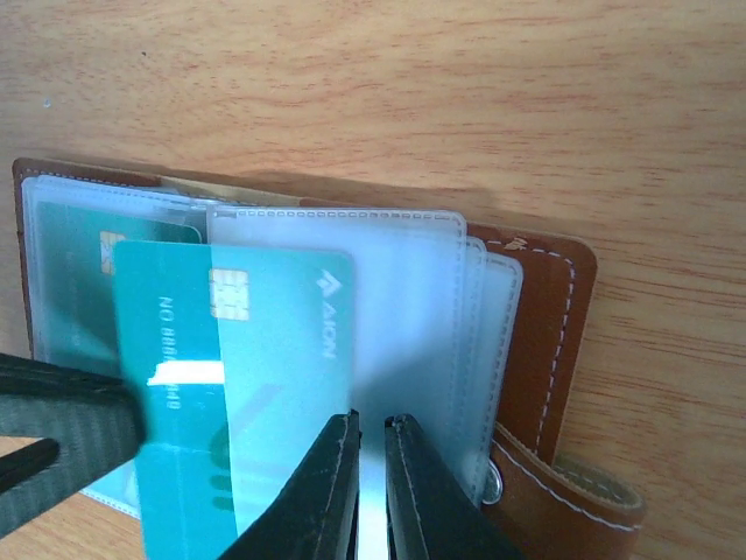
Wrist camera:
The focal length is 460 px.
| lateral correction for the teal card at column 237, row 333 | Left. |
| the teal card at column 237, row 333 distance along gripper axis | 10 millimetres. |
